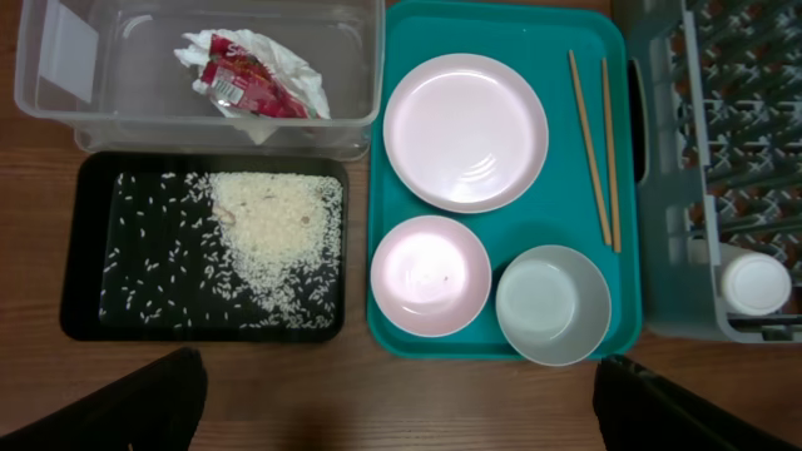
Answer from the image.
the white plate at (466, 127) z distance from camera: 473 mm
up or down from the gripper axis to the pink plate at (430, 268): Down
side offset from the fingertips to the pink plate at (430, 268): Right 31 mm
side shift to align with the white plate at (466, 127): Right 75 mm
